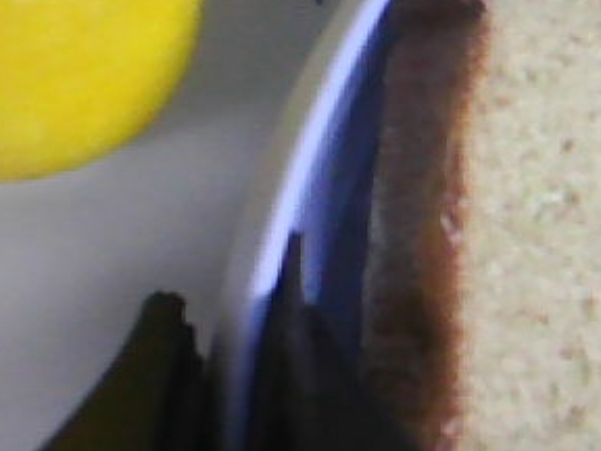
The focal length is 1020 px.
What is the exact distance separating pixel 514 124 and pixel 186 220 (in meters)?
0.078

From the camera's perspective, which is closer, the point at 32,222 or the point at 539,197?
the point at 539,197

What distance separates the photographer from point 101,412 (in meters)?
0.089

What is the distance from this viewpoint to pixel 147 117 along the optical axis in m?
0.144

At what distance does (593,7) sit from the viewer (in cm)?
14.4

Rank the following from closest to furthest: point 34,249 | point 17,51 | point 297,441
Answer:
point 297,441 < point 17,51 < point 34,249

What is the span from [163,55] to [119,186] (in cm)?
5.2

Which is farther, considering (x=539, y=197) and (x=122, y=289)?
(x=122, y=289)

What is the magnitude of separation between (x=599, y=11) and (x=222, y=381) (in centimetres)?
7.7

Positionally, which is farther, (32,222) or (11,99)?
(32,222)

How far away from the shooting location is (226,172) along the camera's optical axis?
20.2cm

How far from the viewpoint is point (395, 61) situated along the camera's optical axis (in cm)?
14.3

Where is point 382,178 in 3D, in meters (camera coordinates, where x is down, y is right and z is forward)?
(-0.006, 0.011, 0.140)

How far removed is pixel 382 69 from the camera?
0.482 feet

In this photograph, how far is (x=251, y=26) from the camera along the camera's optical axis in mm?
209

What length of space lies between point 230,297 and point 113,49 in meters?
0.038

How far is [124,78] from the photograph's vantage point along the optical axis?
13.3 cm

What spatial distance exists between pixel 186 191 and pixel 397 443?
0.115 meters

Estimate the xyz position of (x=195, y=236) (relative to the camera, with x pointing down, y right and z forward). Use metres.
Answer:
(0.002, -0.020, 0.195)

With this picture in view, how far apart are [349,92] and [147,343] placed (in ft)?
0.190

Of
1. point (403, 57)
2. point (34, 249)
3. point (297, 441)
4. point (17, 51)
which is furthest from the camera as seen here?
point (34, 249)

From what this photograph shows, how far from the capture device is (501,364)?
128 mm

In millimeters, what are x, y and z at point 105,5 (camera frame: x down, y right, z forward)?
(-28, -24, 125)
